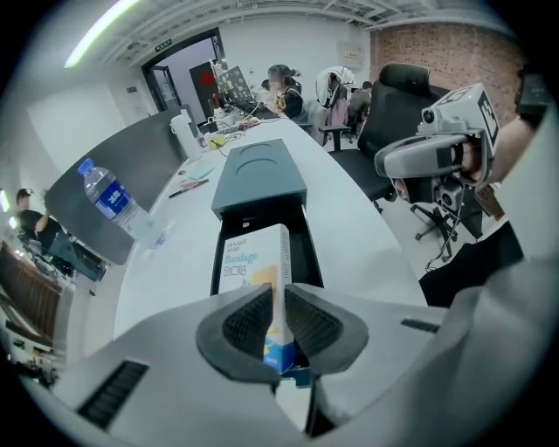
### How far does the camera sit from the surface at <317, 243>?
208 millimetres

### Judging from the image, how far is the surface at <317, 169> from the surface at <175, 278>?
408 millimetres

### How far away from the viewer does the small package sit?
126 millimetres

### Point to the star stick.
no star stick visible

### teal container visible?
yes

